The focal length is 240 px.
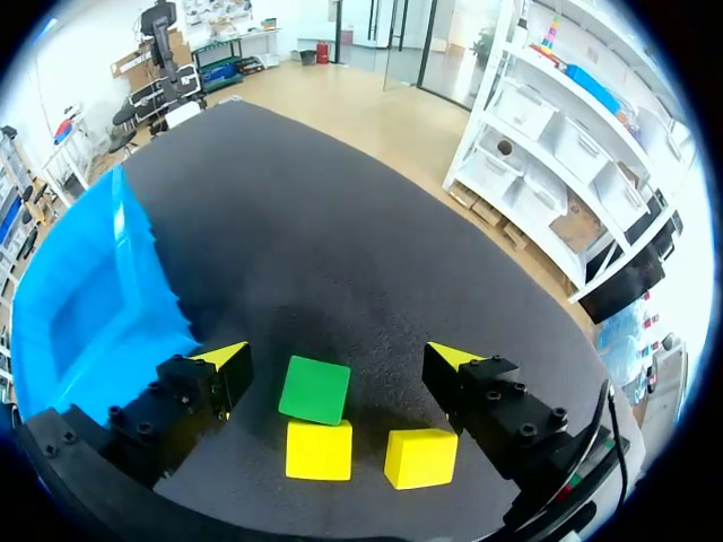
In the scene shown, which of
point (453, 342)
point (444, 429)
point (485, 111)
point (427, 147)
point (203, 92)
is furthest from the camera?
point (203, 92)

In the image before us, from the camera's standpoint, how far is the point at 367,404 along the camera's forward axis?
0.385 feet

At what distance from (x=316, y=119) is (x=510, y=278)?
1.91 metres

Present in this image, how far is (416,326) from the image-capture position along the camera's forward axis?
0.14 metres

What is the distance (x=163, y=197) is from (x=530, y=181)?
1334mm

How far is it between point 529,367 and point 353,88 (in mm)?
2760

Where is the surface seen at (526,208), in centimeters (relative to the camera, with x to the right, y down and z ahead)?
(94.8, -29.1, 97.6)

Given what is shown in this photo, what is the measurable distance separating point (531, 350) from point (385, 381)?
0.12 metres

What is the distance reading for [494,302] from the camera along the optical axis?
15.3 cm

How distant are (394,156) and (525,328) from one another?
1497mm

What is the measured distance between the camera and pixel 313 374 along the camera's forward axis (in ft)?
0.33

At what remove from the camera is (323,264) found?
16.2 centimetres

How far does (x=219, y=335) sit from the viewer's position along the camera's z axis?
131mm

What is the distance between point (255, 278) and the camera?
15.4 centimetres

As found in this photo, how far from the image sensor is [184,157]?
0.23m

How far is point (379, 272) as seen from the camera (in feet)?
0.53

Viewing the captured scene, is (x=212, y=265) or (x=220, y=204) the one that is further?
(x=220, y=204)

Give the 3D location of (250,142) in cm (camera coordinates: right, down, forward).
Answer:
(-11.4, -14.2, 23.9)

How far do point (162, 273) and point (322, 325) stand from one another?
0.13 metres

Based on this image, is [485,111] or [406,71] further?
[406,71]

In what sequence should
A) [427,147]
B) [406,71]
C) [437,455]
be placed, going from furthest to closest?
[406,71] > [427,147] > [437,455]

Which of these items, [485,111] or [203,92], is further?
[203,92]

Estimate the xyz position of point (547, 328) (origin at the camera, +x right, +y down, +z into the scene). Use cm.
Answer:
(16.7, 5.4, 14.1)
